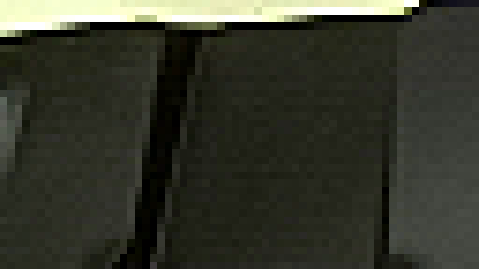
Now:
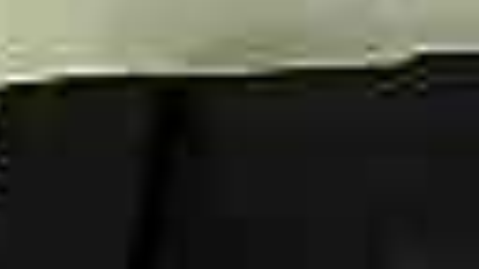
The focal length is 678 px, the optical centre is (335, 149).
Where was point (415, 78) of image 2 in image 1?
[424, 23]
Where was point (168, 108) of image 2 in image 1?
[175, 57]
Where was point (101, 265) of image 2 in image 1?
[111, 210]
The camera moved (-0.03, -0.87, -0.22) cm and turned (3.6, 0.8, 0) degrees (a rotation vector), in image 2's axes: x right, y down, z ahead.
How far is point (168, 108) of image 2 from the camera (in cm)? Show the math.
Match in image 1: (175, 57)
Lens distortion: small
With the camera's turn undone = (175, 57) rotated by (-3.6, -0.8, 0) degrees = (166, 100)
Disparity in y = 100 - 108 = -8 px, too small to triangulate
Estimated depth ≈ 54.3 cm
